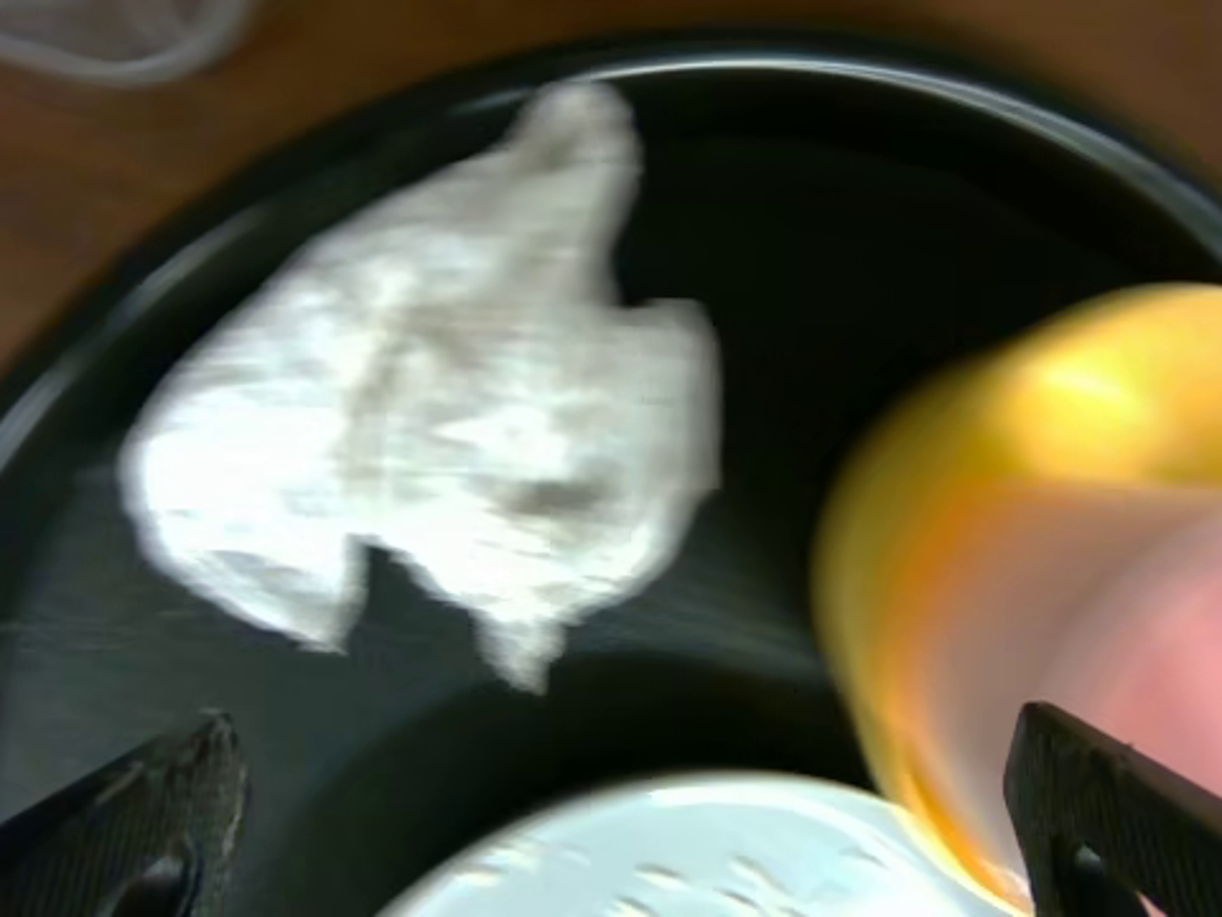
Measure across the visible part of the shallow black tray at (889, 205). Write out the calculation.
Actual size: about 14.5 cm
Opposite edges: (428, 85), (612, 774)
Size in pixels = sqrt((612 - 428)^2 + (774 - 85)^2) = 713 px
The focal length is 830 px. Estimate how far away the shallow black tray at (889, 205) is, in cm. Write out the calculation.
Depth = focal length * actual size / size in pixels = 830 * 14.5 / 713 = 16.9 cm
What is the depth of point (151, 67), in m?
0.150
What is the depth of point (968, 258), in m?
0.184
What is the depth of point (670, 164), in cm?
16.8
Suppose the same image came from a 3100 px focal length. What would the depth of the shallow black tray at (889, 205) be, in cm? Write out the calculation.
Depth = focal length * actual size / size in pixels = 3100 * 14.5 / 713 = 63.0 cm
